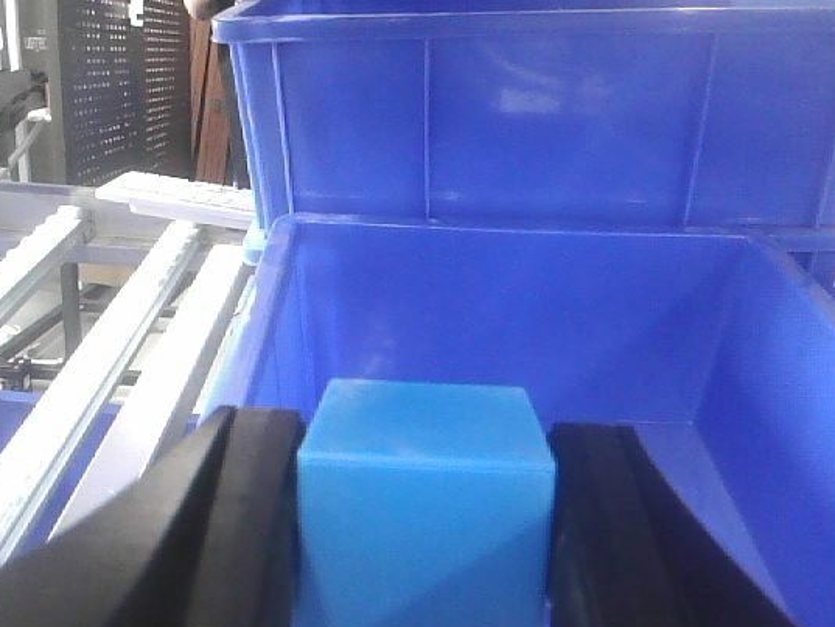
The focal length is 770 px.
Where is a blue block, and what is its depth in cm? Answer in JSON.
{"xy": [429, 479], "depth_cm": 10.5}
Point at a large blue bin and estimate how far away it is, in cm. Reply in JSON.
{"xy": [772, 413], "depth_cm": 50.0}
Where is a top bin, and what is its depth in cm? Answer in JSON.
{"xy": [670, 101], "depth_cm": 52.7}
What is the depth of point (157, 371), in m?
0.639
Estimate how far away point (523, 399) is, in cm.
12.6
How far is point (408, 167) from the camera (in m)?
0.541
